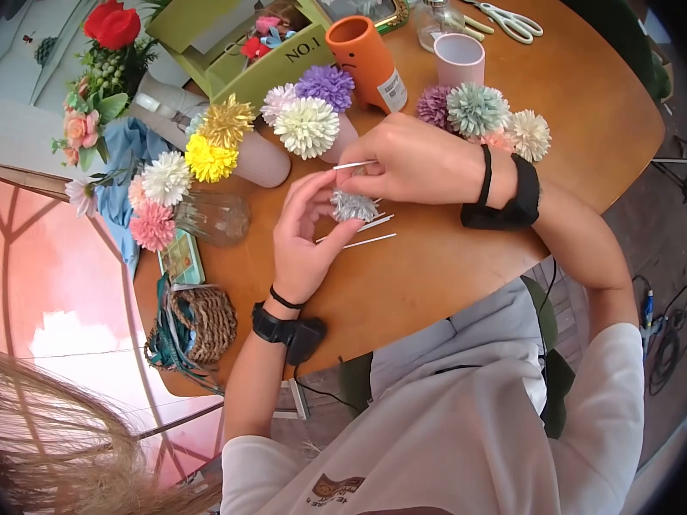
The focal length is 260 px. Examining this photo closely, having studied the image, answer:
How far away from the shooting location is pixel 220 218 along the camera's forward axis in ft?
1.338

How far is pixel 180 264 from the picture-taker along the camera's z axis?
1.400ft

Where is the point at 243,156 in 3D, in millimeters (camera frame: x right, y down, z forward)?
(-121, -124, 288)

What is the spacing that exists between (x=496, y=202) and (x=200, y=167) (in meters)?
0.297

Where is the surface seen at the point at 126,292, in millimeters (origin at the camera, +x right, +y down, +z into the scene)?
(-861, 148, 785)

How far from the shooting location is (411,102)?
320 mm

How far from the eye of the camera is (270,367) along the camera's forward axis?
1.052ft

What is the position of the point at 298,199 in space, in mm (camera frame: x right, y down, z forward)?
(-45, -58, 256)

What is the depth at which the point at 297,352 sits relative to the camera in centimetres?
31.8

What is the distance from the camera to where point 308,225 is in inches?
12.40

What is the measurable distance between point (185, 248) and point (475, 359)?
0.591 metres

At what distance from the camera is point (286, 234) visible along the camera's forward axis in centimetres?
26.6

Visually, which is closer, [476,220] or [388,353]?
[476,220]

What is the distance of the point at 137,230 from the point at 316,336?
0.246 metres

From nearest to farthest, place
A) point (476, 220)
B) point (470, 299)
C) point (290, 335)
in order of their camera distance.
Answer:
1. point (476, 220)
2. point (470, 299)
3. point (290, 335)

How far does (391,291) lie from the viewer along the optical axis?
316 millimetres

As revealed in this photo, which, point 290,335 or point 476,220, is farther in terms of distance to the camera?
point 290,335

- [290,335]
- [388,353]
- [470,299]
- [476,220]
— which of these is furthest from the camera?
[388,353]

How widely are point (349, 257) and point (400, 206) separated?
91 millimetres

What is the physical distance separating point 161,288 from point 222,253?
12.6 cm

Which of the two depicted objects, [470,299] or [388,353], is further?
[388,353]

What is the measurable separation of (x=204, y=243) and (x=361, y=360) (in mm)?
453

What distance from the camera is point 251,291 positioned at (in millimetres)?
392
